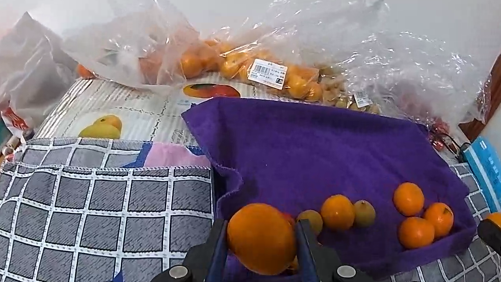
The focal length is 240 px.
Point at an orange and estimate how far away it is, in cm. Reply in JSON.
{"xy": [259, 234], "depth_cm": 10.4}
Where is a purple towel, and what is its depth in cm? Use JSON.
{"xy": [286, 156], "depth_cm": 27.5}
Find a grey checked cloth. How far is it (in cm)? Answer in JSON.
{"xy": [71, 220], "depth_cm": 16.8}
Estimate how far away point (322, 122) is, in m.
0.31
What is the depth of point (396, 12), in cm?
35.6
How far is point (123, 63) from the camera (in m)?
0.26
